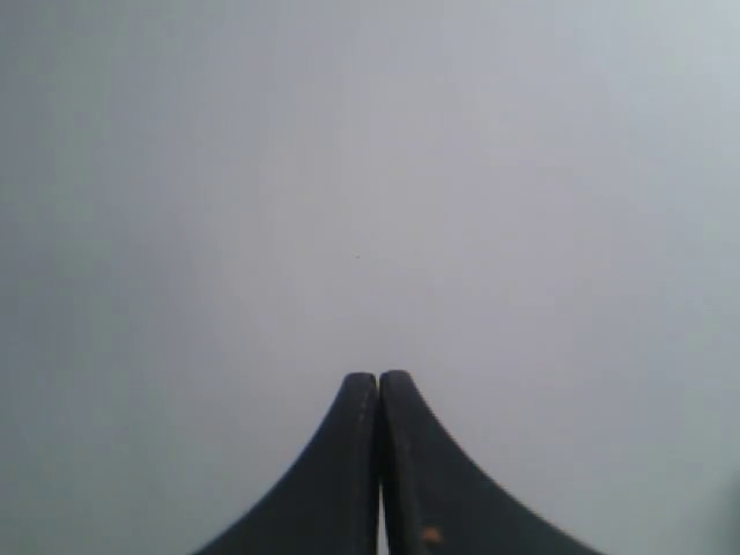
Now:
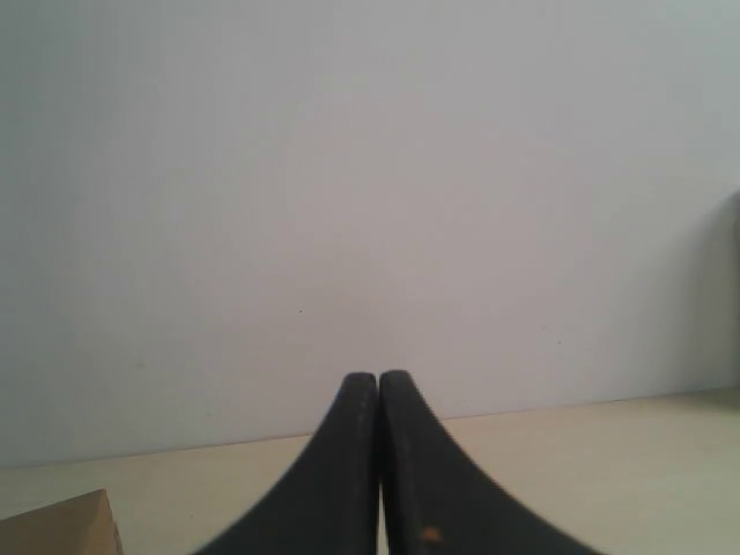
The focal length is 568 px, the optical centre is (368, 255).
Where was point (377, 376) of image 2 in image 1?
on the gripper
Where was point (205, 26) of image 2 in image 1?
[291, 285]
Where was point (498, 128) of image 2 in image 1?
[543, 381]
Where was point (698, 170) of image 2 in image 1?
[730, 428]
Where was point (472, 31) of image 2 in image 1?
[516, 299]
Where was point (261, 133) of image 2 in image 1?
[332, 374]
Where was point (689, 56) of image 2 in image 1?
[711, 328]
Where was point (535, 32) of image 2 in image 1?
[571, 303]
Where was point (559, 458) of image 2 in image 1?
out of view
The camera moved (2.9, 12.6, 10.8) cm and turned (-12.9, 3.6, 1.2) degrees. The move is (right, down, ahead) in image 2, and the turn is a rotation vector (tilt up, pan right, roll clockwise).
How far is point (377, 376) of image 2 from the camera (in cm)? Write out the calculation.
In image 1: it moves with the camera, so can't triangulate
Depth ≈ 69.6 cm
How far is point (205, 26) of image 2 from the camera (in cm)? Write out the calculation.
In image 1: (291, 285)
Lens distortion: small
With the camera's turn undone = (291, 285) rotated by (12.9, -3.6, -1.2) degrees = (252, 158)
Parallax in y = 158 - 26 = 132 px
Pixels from centre = 158 - 255 = -97 px
Depth = (focal length · move down - pixels from centre · move ahead) / parallax = (568 · 12.6 - (-97) · 10.8) / 132 = (7156.8 - (-1047.6)) / 132 = 8204.4 / 132 = 62.2 cm
